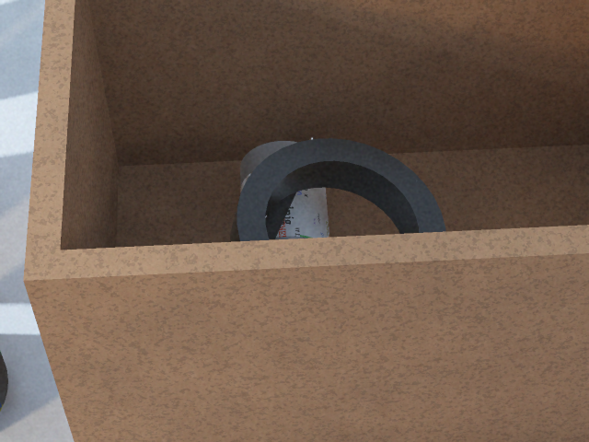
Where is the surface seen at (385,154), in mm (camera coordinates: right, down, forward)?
(46, -34, 670)

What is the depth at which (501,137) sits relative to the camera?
758mm

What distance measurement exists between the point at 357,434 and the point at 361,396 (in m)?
0.04

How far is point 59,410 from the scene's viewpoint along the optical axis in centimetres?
67.3

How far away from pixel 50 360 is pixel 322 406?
0.13 meters

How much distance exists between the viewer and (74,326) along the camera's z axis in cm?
54.5

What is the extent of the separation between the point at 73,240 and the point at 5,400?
14.5 cm

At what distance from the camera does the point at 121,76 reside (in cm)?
70.0

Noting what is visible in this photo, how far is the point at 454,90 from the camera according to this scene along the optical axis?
72.3cm

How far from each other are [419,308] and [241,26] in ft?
0.66

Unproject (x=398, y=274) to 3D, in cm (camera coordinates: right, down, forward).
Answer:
(4.1, 2.1, 52.7)

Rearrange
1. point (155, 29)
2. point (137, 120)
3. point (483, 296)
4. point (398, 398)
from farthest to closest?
point (137, 120) → point (155, 29) → point (398, 398) → point (483, 296)

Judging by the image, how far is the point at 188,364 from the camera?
1.888 feet

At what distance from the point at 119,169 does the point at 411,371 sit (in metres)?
0.25

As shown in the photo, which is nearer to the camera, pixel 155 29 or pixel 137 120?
pixel 155 29

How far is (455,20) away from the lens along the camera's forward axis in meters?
0.68

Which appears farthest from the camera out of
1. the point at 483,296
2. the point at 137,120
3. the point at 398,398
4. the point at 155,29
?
the point at 137,120

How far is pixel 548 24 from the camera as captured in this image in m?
0.69

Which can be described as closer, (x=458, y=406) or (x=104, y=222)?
(x=458, y=406)

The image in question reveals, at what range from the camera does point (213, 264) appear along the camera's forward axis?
520 millimetres

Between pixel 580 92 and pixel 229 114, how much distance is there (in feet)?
0.63

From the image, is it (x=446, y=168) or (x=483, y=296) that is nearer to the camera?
(x=483, y=296)

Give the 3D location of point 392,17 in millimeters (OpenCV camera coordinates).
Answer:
(50, -103, 674)
